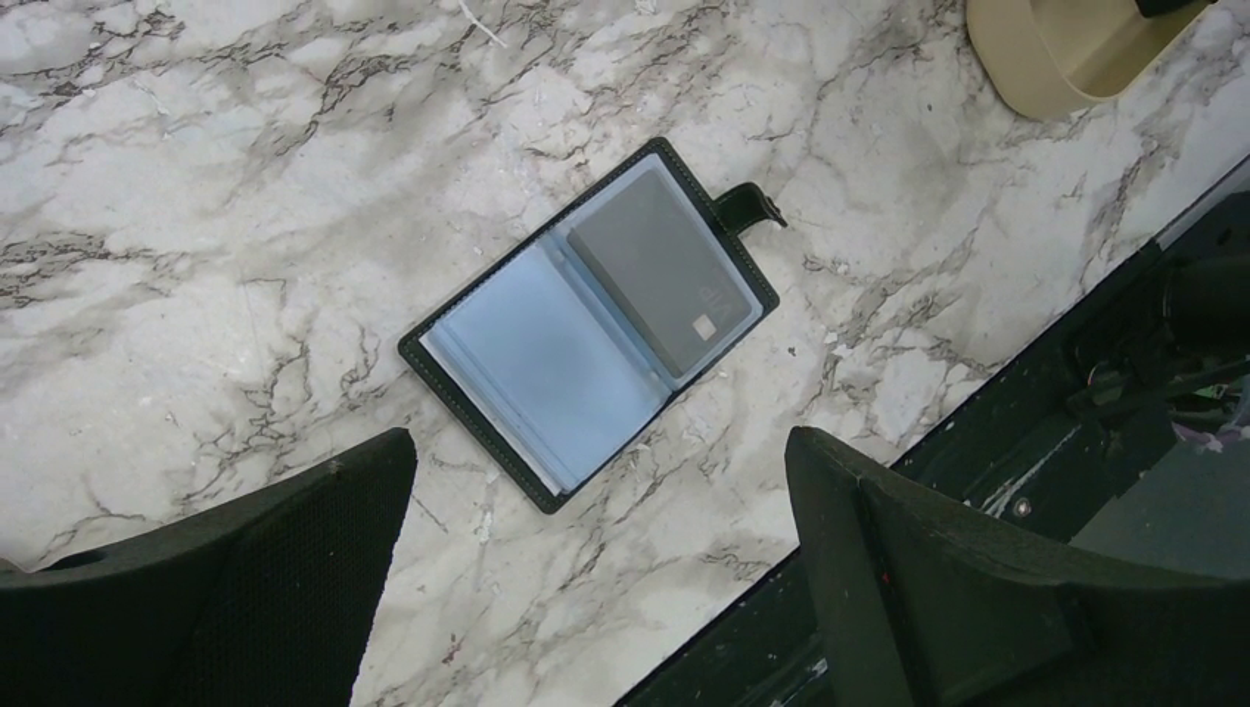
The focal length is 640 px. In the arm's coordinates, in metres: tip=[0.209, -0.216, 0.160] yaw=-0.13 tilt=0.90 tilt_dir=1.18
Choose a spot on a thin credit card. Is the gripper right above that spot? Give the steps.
Thin credit card: pixel (649, 257)
Going straight down, the gripper lands at: (512, 398)
Offset right in the picture ≈ 0.063 m
Offset up in the picture ≈ 0.064 m
Picture right, in the arm's axes = (cos(yaw), sin(yaw)) = (cos(-0.13), sin(-0.13)) = (0.992, -0.130)
Picture up, in the arm's axes = (-sin(yaw), cos(yaw)) = (0.130, 0.992)
Move = offset right · picture right + offset up · picture up = 0.063 · (0.992, -0.130) + 0.064 · (0.130, 0.992) = (0.071, 0.055) m
Goal = tip + move = (0.209, -0.216) + (0.071, 0.055) = (0.280, -0.161) m
Distance to move = √(0.071² + 0.055²) = 0.090 m
Lined up (within 0.02 m)? 0.090 ≥ 0.02, so no
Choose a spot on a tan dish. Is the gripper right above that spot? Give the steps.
Tan dish: pixel (1087, 62)
Going straight down, the gripper lands at: (512, 398)
Offset right in the picture ≈ 0.351 m
Offset up in the picture ≈ 0.197 m
Picture right, in the arm's axes = (cos(yaw), sin(yaw)) = (cos(-0.13), sin(-0.13)) = (0.992, -0.130)
Picture up, in the arm's axes = (-sin(yaw), cos(yaw)) = (0.130, 0.992)
Move = offset right · picture right + offset up · picture up = 0.351 · (0.992, -0.130) + 0.197 · (0.130, 0.992) = (0.374, 0.150) m
Goal = tip + move = (0.209, -0.216) + (0.374, 0.150) = (0.583, -0.066) m
Distance to move = √(0.374² + 0.150²) = 0.403 m
Lined up (within 0.02 m)? 0.403 ≥ 0.02, so no
